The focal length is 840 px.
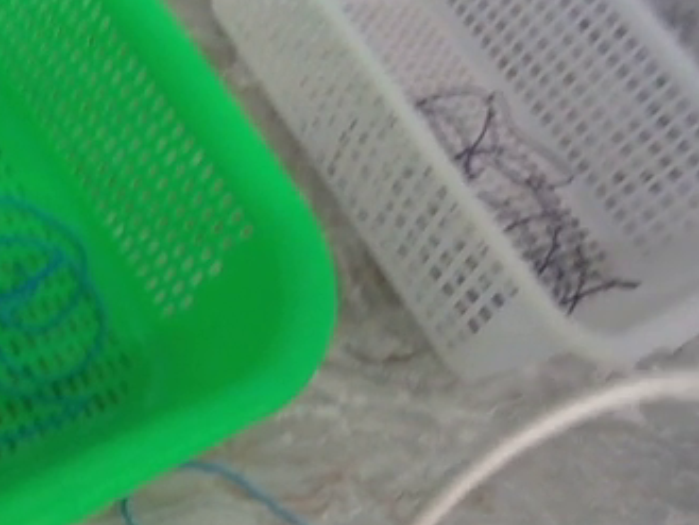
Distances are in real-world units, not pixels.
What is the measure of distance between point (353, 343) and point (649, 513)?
189 mm

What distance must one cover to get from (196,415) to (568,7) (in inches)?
16.98

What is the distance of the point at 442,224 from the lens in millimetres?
384

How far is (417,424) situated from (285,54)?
0.203 metres

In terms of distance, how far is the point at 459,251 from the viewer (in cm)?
37.9

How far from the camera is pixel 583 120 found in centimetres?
56.9

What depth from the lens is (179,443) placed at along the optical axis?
0.785ft

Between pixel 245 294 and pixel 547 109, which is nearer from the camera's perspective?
pixel 245 294

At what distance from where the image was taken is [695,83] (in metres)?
0.526

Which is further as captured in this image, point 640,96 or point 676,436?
point 640,96

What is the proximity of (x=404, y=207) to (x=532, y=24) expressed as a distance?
0.247 metres

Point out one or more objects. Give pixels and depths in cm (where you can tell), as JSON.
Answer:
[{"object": "green basket", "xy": [249, 183], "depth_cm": 31.4}, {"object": "white basket", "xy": [334, 120], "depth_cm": 42.7}, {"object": "dark cable", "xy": [525, 194]}, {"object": "whitish cable", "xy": [547, 428]}]

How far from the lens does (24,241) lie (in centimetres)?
35.4

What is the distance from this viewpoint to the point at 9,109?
1.262 feet

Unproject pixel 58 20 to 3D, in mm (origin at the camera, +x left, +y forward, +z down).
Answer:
(126, 359, -104)

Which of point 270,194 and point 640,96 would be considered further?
point 640,96

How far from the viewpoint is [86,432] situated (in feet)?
1.057

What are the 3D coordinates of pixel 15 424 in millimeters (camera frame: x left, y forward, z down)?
(129, 311, 62)
